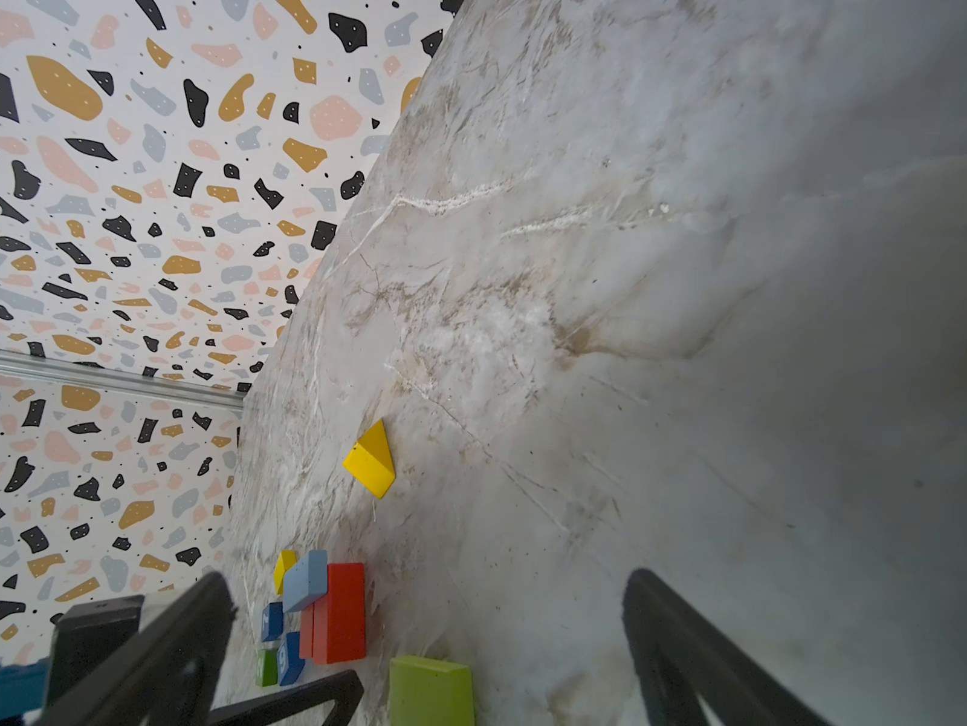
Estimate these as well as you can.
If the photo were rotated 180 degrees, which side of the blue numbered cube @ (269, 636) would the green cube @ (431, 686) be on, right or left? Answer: left
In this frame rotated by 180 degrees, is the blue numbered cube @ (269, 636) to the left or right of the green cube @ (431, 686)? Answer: right
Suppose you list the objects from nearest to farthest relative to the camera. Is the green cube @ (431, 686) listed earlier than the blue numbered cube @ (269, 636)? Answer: yes
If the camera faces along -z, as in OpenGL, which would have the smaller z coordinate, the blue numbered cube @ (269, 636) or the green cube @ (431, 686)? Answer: the blue numbered cube
